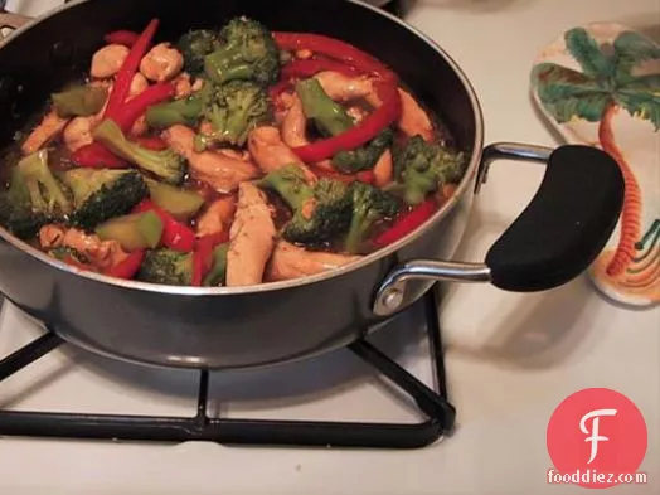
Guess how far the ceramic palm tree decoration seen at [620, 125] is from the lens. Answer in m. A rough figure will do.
0.88 m

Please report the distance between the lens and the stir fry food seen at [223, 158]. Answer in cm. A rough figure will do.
77 cm

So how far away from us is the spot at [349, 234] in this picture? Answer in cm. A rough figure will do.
72 cm

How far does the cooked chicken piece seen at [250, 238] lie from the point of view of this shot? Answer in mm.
705 mm

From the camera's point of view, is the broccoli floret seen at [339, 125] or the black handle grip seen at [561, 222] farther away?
The broccoli floret

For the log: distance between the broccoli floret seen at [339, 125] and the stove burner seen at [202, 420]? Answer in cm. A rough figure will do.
18 cm

